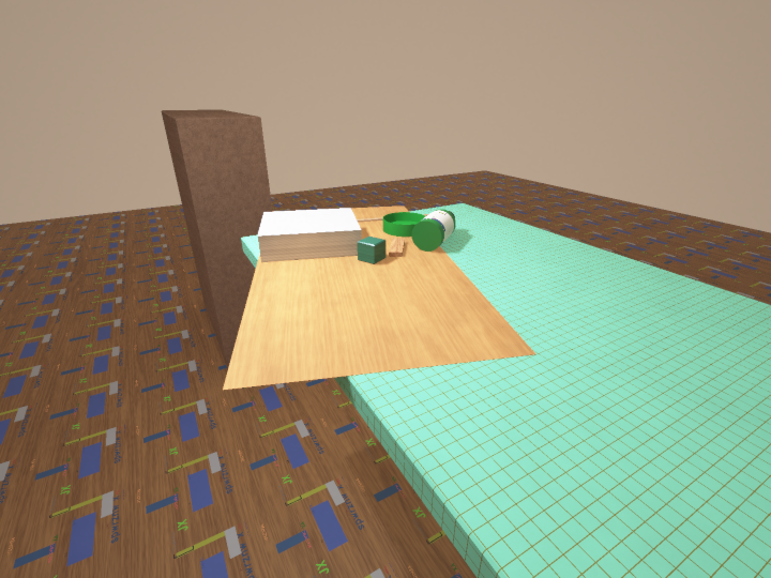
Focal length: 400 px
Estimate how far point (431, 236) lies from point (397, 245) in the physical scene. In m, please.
about 0.059 m
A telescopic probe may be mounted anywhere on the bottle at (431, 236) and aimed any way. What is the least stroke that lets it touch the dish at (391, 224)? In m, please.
about 0.009 m
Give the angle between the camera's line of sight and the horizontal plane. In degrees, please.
about 26 deg
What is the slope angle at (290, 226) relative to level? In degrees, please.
about 0 deg
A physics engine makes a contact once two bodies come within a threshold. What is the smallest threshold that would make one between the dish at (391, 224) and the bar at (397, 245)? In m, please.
about 0.032 m
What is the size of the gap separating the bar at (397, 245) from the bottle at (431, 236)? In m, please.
about 0.017 m
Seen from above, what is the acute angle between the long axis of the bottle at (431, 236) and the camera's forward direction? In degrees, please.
about 25 deg
